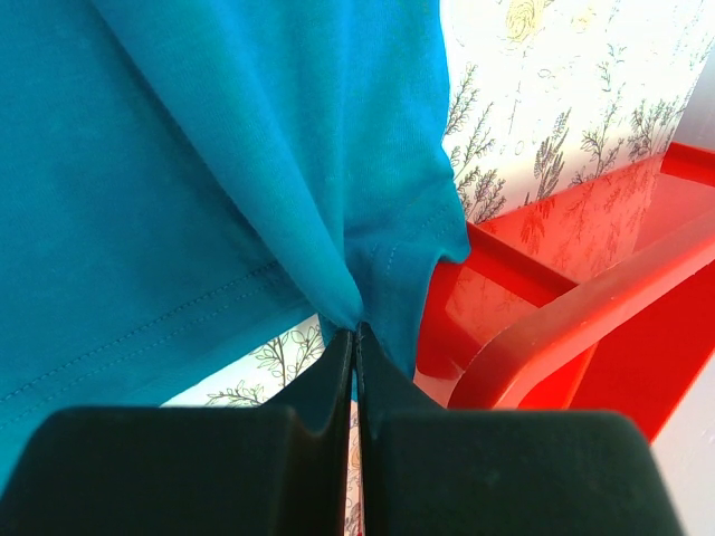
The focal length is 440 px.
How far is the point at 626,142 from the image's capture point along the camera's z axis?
0.814ft

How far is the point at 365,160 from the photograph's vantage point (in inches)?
5.50

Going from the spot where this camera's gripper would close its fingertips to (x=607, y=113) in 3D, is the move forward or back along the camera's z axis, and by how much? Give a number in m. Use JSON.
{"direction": "forward", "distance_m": 0.073}

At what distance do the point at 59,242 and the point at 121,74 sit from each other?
42 mm

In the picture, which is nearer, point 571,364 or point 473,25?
point 473,25

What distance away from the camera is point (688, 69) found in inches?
9.80

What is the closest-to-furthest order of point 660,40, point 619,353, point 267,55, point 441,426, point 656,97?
1. point 441,426
2. point 267,55
3. point 660,40
4. point 656,97
5. point 619,353

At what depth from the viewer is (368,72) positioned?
12.7cm

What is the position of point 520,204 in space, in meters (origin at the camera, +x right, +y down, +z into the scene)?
(0.080, -0.033, 0.215)

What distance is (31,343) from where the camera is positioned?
11.0cm

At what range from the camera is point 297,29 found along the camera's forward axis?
0.107 meters

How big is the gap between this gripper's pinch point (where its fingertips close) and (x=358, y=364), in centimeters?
4.4

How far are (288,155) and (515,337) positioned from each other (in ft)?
0.249

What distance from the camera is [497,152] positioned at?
0.185 meters

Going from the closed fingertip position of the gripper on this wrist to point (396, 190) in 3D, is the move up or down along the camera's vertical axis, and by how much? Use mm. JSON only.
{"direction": "up", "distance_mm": 47}

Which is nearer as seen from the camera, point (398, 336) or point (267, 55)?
point (267, 55)

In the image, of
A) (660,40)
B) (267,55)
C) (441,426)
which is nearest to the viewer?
(441,426)

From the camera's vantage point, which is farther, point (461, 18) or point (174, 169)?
point (461, 18)

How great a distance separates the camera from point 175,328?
0.130 meters

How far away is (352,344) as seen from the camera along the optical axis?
12.0 cm

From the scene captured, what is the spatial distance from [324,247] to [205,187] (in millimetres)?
36

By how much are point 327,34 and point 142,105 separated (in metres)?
0.049

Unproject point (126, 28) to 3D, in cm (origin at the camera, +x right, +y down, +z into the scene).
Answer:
(-4.6, -4.9, 8.6)

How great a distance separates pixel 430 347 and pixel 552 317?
0.129 feet

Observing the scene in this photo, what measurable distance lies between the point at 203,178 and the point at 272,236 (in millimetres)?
23

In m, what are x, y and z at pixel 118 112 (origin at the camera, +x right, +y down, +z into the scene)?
(-0.053, -0.036, 0.097)

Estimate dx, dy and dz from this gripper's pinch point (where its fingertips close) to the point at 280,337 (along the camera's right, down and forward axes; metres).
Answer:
(-0.028, 0.005, 0.016)
